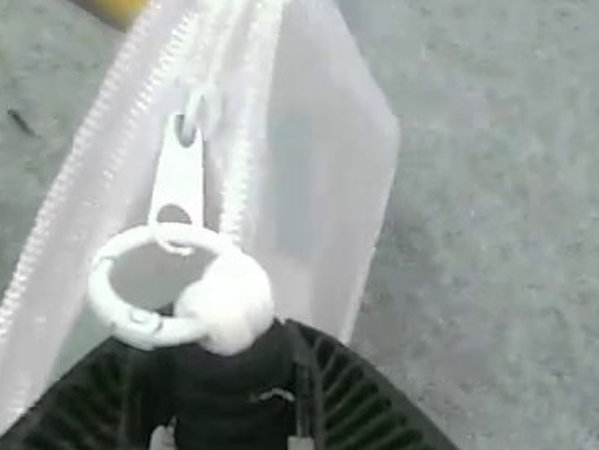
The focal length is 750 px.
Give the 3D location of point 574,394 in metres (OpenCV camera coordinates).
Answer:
(0.127, 0.078, 0.351)

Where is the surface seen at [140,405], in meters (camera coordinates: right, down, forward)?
(-0.023, 0.026, 0.109)

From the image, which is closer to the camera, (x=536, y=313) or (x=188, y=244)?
(x=188, y=244)

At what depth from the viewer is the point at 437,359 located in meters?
0.334

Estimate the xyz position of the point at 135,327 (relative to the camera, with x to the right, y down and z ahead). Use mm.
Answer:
(-24, 15, 111)

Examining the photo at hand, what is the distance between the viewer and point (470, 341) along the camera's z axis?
0.340 metres

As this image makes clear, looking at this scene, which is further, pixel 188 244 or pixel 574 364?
pixel 574 364

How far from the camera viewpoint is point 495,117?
363mm

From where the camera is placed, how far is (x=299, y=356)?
0.122 m

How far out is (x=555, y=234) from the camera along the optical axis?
14.23 inches

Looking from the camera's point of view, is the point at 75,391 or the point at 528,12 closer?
the point at 75,391

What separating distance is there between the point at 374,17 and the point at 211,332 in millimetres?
269

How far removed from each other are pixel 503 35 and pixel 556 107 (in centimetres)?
4.3

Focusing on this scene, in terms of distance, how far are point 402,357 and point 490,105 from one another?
0.128 metres

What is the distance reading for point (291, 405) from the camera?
121mm

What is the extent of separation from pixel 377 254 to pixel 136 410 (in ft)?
0.769

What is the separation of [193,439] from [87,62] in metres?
0.228

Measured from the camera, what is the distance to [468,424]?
334mm

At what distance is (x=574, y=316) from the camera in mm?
357

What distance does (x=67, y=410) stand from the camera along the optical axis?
0.103 metres

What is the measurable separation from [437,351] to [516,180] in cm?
9.1
